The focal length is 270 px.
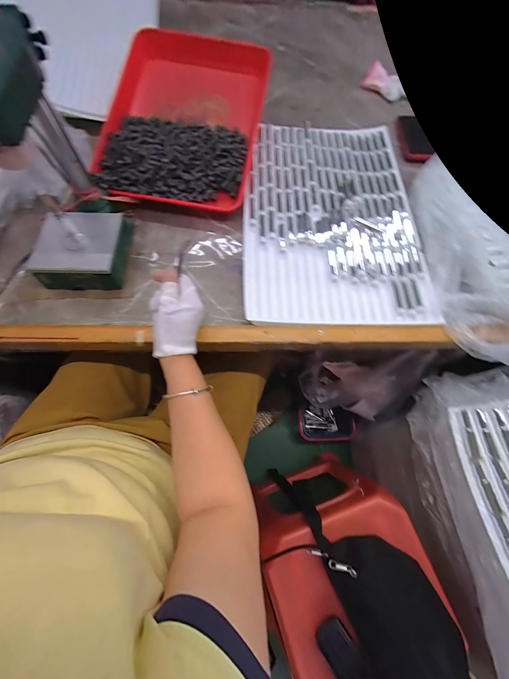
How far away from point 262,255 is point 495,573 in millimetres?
619

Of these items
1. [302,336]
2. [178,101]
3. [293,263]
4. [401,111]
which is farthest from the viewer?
[401,111]

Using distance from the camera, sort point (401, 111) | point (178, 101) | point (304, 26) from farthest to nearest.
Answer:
point (304, 26), point (401, 111), point (178, 101)

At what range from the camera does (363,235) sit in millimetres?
495

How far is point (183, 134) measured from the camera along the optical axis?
1.798 ft

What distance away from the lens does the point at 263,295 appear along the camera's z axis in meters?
0.44

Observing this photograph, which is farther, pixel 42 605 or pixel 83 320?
pixel 83 320

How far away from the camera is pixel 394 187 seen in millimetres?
554

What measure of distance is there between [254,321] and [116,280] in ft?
0.80

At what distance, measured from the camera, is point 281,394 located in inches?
42.53

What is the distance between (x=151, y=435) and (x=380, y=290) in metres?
0.45

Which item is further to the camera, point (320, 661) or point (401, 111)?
point (401, 111)

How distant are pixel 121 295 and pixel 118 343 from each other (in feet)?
0.31

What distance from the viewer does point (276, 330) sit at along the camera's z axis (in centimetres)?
42.2

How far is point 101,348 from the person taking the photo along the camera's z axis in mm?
411

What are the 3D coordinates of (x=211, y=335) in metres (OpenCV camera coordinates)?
(-0.065, -0.005, 0.405)

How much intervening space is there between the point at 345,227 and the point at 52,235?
497 millimetres

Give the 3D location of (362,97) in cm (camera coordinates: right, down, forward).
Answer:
(29.7, -66.6, 74.4)

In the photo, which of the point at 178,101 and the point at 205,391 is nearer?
the point at 205,391

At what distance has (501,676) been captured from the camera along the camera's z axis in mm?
399

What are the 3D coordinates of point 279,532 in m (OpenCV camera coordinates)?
(0.048, 0.366, 0.512)

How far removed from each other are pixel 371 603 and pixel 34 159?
2.981 feet

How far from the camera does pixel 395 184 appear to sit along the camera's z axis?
1.824 feet
